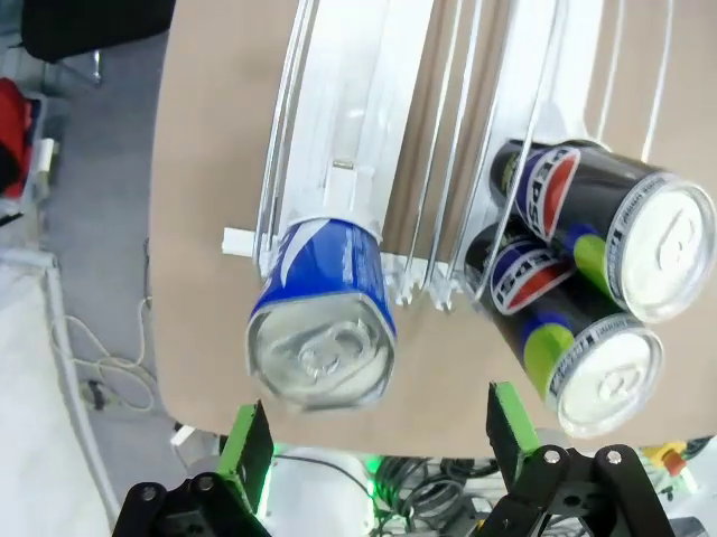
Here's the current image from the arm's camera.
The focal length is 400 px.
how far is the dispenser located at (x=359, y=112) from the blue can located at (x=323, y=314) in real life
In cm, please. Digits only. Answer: 15.0
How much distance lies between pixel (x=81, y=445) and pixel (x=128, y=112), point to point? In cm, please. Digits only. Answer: 147.3
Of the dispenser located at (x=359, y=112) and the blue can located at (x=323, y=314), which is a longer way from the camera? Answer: dispenser
